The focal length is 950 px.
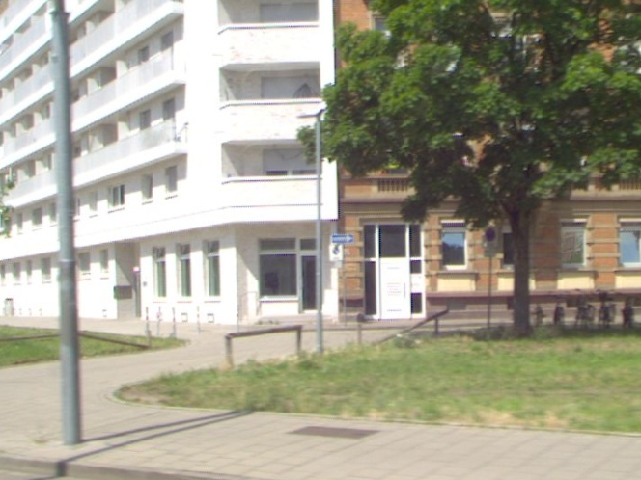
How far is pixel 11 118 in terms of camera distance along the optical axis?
62266 millimetres

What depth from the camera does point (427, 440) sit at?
9.24 meters

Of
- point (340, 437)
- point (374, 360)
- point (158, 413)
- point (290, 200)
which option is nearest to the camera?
point (340, 437)

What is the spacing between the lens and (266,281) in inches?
1477

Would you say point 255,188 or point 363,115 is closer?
point 363,115

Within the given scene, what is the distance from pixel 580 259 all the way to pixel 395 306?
775 centimetres

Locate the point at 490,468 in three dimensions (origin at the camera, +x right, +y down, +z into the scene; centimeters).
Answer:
(144, 186, 786)

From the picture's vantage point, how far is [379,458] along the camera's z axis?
844 cm

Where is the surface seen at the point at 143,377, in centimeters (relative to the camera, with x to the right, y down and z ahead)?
(-292, 220, 1565)

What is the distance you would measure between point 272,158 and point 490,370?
2377 centimetres

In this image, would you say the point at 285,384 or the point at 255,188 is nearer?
the point at 285,384

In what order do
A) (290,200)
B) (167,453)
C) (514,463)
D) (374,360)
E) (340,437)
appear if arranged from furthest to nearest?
(290,200), (374,360), (340,437), (167,453), (514,463)

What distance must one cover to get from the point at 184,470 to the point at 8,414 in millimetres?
4586

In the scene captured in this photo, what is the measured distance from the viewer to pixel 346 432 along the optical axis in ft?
32.6

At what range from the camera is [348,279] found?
118 ft

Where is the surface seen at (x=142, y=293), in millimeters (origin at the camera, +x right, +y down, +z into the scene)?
(-9148, 2690, 49170)

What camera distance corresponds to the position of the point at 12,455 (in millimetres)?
9258

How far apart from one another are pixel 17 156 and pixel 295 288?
30.3 metres

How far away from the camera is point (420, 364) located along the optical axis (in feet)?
54.0

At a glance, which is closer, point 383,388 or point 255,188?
point 383,388

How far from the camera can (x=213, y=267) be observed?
39859mm

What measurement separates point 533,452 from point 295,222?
1112 inches

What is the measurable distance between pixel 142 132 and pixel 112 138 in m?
5.10
